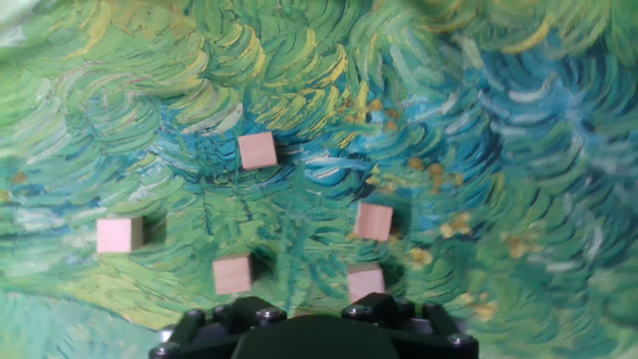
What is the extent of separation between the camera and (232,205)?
43.6 cm

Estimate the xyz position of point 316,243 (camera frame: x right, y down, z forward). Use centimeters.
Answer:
(-0.6, 6.7, 43.8)

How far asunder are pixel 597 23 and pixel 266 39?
1.076 feet

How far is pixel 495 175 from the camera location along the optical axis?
44.5 cm

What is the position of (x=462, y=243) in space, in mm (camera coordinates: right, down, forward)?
(137, 67, 443)

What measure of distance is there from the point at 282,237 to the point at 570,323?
11.64 inches

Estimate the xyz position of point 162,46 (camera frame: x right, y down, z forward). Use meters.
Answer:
(-0.153, -0.124, 0.435)

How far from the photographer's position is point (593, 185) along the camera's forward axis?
1.469ft

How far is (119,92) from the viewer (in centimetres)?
43.3

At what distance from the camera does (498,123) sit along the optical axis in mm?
445

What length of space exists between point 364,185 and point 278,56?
152mm

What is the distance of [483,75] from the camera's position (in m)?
0.45

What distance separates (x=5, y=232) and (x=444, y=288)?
423mm

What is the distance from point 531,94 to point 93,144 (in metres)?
0.43

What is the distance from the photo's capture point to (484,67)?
0.45 metres

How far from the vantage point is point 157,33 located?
1.429 ft

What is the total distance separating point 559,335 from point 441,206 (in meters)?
0.17

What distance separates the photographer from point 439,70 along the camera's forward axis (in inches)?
17.44
